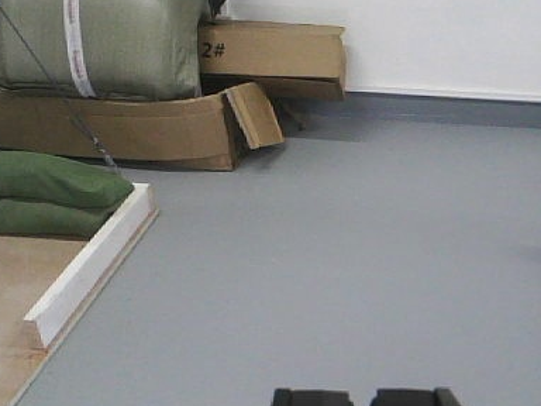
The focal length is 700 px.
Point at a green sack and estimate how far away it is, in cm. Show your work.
Location: (57, 179)
Edge pixels: (33, 199), (37, 154)
Apparent size = sqrt((37 - 33)^2 + (199 - 154)^2) = 45 px
True size ≈ 12.4 cm
Depth = focal length * true size / apparent size = 700 * 12.4 / 45 = 192.9 cm
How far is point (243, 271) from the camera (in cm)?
182.5
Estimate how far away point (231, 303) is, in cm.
170.2
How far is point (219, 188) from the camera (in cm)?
223.8
